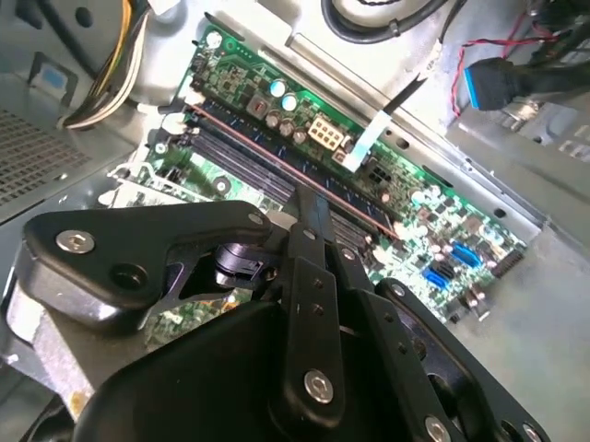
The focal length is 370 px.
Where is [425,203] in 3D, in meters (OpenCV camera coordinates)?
(0.085, -0.011, 0.235)

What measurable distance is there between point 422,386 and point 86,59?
245mm

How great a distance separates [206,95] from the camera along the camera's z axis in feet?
0.687

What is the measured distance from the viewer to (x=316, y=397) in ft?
0.199

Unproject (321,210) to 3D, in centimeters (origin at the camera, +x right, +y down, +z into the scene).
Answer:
(1.1, -0.4, 15.2)

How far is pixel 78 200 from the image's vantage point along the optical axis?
0.635 ft

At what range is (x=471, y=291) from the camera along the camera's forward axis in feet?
0.847

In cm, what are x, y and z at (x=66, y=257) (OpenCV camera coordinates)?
(-4.1, 0.7, 6.5)

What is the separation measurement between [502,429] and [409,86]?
0.171m

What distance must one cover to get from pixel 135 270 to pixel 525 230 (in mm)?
257

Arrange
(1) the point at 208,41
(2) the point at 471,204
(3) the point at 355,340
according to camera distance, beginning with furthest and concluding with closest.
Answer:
(2) the point at 471,204
(1) the point at 208,41
(3) the point at 355,340

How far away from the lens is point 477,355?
0.238 m

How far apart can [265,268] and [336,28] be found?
0.154 metres

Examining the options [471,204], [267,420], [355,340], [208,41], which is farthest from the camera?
[471,204]

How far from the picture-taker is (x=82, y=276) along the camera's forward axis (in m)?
0.064

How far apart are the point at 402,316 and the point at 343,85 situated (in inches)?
6.11

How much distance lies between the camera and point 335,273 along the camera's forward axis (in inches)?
4.50

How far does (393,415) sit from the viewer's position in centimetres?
6.6

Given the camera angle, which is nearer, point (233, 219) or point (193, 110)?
point (233, 219)

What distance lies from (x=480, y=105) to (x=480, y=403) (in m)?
0.148

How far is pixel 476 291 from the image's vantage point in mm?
256

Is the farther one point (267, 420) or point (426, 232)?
point (426, 232)

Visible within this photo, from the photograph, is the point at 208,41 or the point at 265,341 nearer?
the point at 265,341
